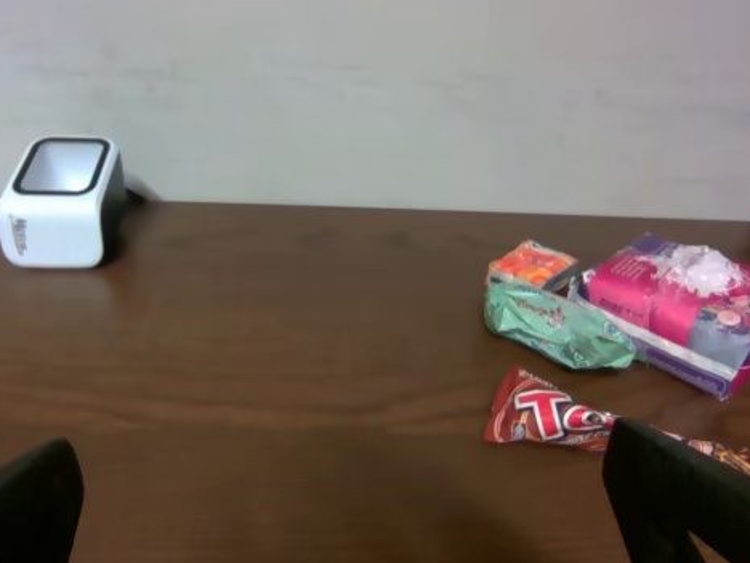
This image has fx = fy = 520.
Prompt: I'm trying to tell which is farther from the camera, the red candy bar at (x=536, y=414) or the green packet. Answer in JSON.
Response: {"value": "green packet"}

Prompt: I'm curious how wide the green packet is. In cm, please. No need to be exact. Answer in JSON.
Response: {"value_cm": 4}

